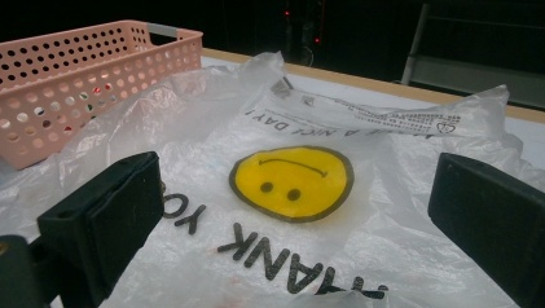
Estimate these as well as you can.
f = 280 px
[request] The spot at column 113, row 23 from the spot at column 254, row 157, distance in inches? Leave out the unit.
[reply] 15.9
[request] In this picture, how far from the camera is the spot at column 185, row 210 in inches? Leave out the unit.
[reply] 9.4
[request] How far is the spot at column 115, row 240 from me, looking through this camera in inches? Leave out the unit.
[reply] 2.6
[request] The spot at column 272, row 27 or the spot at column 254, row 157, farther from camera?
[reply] spot at column 272, row 27
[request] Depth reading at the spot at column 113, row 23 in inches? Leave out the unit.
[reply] 19.4
